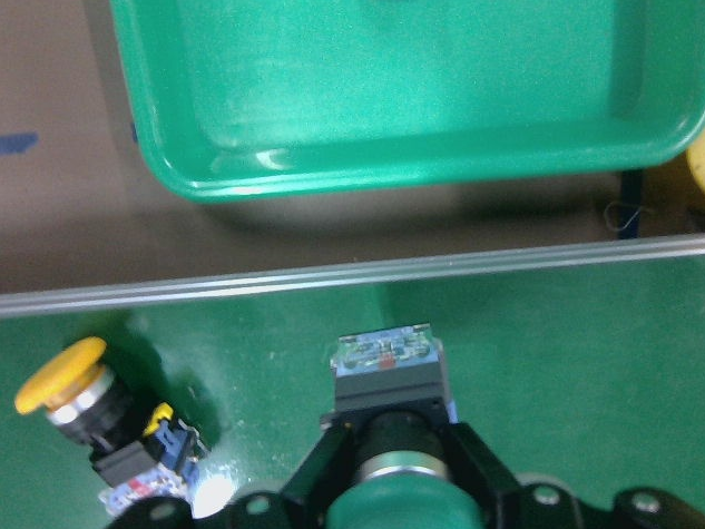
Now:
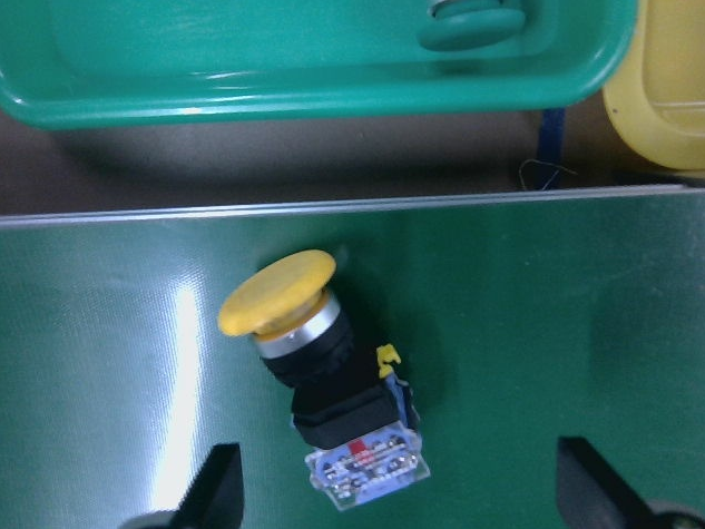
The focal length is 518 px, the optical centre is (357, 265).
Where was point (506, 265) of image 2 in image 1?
[617, 310]
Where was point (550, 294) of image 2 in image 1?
[654, 331]
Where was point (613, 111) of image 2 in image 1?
[695, 166]
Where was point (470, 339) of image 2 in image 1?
[586, 370]
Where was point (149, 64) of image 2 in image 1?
[282, 139]
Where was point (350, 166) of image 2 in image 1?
[455, 215]
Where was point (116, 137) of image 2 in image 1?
[251, 201]
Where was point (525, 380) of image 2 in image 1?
[632, 400]
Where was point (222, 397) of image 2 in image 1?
hidden
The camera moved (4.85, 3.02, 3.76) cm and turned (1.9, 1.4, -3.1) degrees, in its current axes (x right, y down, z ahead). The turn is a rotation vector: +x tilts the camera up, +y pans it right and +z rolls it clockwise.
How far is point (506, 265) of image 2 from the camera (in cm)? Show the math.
Match in image 1: (617, 310)
Lens distortion: small
With the camera's turn undone = (617, 310) rotated by (-1.9, -1.4, 3.1) degrees = (599, 340)
Disparity in x = 599 - 506 = 93 px
Pixels from centre = 599 - 357 = 242 px
Depth = (focal length * move right - pixels from centre * move ahead) / disparity = (518 * 4.85 - 242 * 3.76) / 93 = (2512.3 - 909.92) / 93 = 1602.38 / 93 = 17.2 cm
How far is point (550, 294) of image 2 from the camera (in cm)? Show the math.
Match in image 1: (654, 331)
Lens distortion: small
With the camera's turn undone = (654, 331) rotated by (-1.9, -1.4, 3.1) degrees = (635, 363)
Disparity in x = 635 - 550 = 85 px
Pixels from centre = 635 - 357 = 278 px
Depth = (focal length * move right - pixels from centre * move ahead) / disparity = (518 * 4.85 - 278 * 3.76) / 85 = (2512.3 - 1045.28) / 85 = 1467.02 / 85 = 17.3 cm
